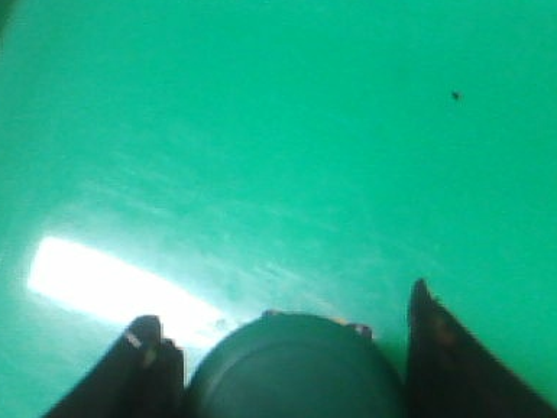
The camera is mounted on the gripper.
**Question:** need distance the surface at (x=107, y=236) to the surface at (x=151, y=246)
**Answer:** 1.3 cm

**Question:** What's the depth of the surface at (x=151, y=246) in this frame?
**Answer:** 20.9 cm

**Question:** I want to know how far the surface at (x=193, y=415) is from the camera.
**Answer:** 8.8 cm

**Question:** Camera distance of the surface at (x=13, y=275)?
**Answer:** 20.9 cm

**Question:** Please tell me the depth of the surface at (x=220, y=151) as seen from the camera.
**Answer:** 21.5 cm

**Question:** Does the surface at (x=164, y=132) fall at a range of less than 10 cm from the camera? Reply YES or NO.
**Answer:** NO

